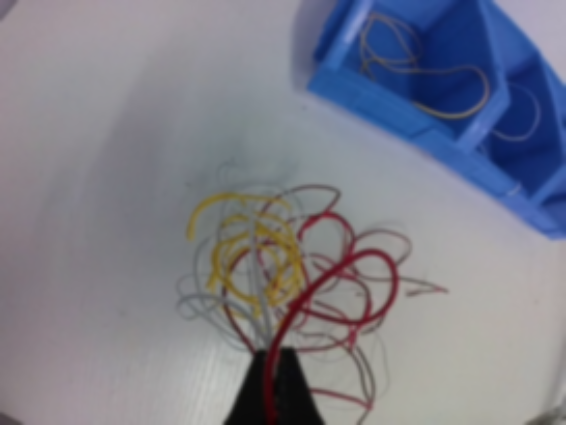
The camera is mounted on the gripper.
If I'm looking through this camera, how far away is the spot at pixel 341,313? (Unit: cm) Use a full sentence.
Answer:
In this image, the depth of the spot at pixel 341,313 is roughly 23.6 cm.
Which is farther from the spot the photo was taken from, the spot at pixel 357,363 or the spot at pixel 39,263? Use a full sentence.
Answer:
Comparing the spot at pixel 357,363 with the spot at pixel 39,263, the object at greater depth is the spot at pixel 357,363.
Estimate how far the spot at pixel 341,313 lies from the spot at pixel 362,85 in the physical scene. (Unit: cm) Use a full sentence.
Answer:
The segment joining the spot at pixel 362,85 and the spot at pixel 341,313 has a length of 18.5 cm.
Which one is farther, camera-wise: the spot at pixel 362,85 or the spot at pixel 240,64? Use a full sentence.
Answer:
Between the spot at pixel 362,85 and the spot at pixel 240,64, the object deeper in the scene is the spot at pixel 240,64.
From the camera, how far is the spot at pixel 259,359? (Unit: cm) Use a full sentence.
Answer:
The distance between the lens and the spot at pixel 259,359 is 8.3 cm.
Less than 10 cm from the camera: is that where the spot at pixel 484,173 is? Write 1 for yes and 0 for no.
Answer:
0
